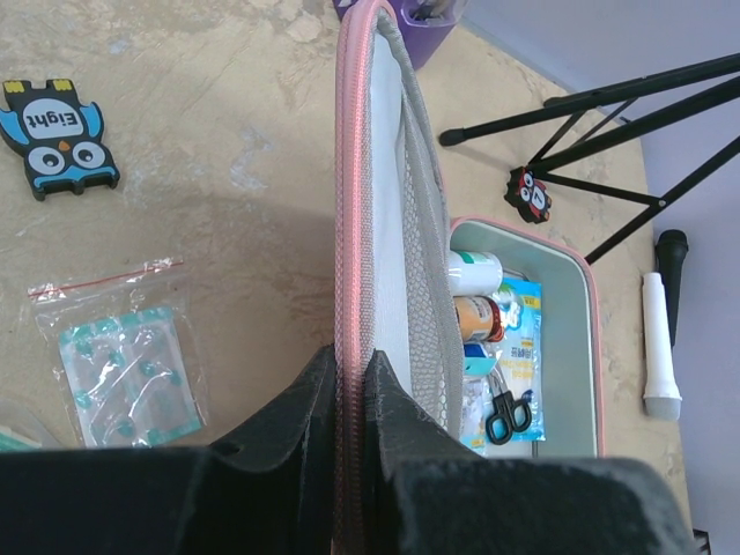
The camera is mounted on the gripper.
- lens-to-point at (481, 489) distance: 3.1 centimetres.
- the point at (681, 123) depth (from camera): 81.2 centimetres.
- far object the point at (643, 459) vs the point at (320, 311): The point at (643, 459).
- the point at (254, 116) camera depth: 37.8 centimetres.
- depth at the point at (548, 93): 67.5 centimetres.
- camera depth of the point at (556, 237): 61.9 centimetres.
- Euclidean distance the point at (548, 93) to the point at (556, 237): 23.1 centimetres.
